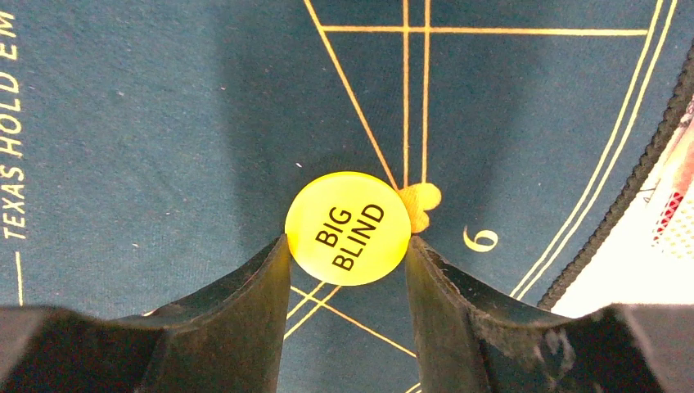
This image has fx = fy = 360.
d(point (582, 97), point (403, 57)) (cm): 6.7
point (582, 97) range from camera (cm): 12.7
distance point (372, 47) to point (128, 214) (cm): 11.6
